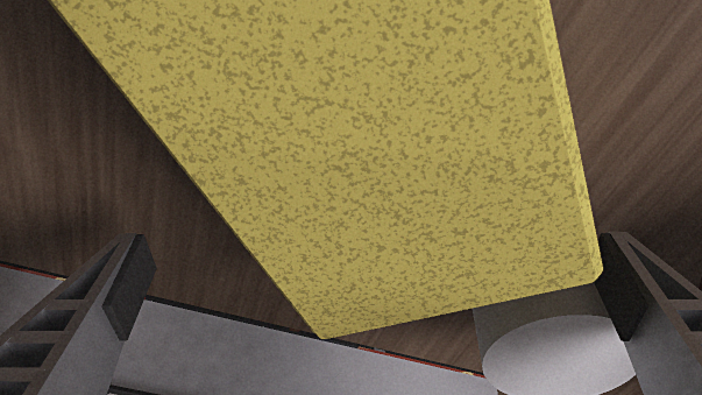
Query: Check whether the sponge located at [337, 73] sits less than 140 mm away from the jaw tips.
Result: Yes
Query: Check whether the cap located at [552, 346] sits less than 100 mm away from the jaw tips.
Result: Yes
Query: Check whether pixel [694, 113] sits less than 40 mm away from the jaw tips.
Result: No
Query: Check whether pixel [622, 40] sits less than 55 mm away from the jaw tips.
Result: No
